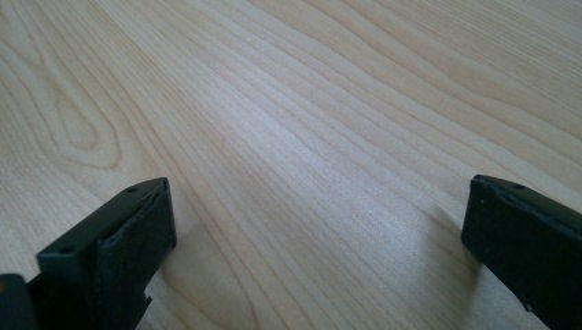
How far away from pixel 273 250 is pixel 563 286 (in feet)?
0.225

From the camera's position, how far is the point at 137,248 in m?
0.065

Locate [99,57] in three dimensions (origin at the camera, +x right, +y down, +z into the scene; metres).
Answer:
(-0.086, -0.048, 0.133)

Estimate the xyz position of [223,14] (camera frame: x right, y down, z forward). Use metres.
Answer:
(-0.033, -0.074, 0.145)

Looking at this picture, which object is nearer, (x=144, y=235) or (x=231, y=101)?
(x=144, y=235)

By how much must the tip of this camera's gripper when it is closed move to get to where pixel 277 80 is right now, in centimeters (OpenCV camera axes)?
(-1.4, -4.2, 1.3)

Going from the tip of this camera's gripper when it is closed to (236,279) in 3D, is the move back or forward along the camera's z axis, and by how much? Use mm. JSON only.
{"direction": "back", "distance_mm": 22}

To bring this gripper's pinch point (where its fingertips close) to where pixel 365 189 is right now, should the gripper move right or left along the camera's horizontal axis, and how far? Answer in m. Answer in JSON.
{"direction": "right", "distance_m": 0.017}

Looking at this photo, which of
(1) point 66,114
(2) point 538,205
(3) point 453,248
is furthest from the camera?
(1) point 66,114

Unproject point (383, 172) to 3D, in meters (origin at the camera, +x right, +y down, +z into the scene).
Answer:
(0.033, 0.003, 0.106)

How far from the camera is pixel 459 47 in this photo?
0.443ft

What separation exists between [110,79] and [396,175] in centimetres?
12.3

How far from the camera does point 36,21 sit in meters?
0.144

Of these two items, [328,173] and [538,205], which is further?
[328,173]

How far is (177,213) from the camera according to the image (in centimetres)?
9.9

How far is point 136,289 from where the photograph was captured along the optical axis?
0.065m

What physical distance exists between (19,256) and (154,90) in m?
0.073

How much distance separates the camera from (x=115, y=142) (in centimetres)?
11.2

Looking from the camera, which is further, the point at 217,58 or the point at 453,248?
the point at 217,58

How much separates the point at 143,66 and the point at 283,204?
8.9 centimetres

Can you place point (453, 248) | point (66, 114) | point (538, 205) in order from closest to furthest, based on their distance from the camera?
point (538, 205) → point (453, 248) → point (66, 114)

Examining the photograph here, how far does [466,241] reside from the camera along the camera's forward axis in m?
0.091

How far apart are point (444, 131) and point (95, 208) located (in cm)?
12.9

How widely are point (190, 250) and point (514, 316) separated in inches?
3.85

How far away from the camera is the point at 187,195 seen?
0.102 metres

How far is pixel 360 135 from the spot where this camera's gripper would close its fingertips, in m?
0.025

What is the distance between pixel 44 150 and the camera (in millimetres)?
111
